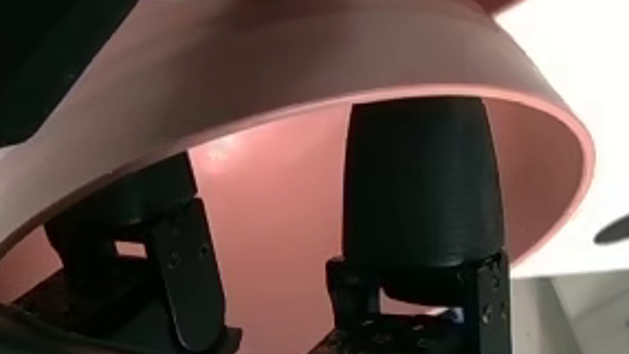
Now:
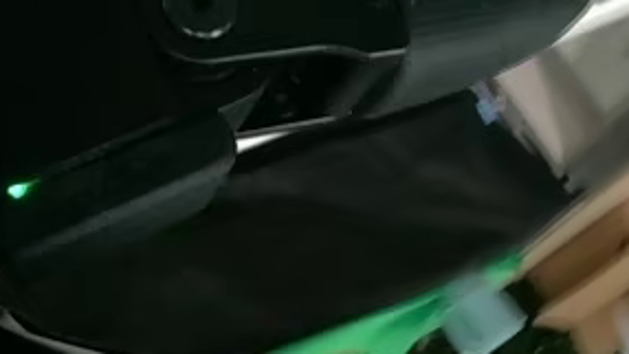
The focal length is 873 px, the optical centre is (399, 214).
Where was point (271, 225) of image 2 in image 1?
out of view
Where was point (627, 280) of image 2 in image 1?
out of view
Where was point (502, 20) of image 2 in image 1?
on the gripper
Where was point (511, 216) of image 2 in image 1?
out of view
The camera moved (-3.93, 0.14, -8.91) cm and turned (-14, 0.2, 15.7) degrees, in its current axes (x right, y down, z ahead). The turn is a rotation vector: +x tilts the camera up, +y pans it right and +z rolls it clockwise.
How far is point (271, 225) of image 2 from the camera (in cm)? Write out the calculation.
In image 1: out of view, so can't triangulate
Depth by eye ≈ 95.5 cm
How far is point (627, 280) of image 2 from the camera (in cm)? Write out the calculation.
In image 1: out of view, so can't triangulate
Depth by eye ≈ 204.2 cm
